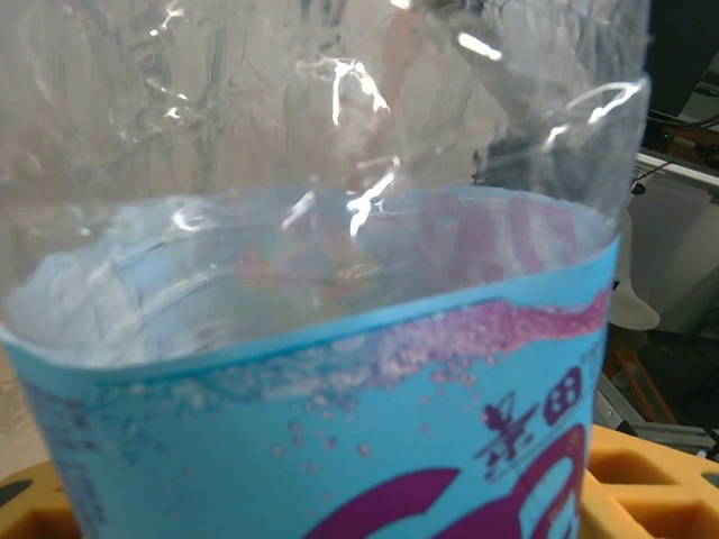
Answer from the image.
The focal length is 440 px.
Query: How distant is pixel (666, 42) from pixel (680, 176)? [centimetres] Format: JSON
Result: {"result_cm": 21}
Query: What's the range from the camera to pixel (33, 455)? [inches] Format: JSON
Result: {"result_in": 17}
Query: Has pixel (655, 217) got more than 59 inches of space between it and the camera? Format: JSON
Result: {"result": false}
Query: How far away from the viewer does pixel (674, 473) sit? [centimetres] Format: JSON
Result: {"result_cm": 6}
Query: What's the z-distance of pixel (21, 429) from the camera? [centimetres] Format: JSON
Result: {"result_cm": 44}
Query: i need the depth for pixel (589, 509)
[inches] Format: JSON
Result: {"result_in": 2}
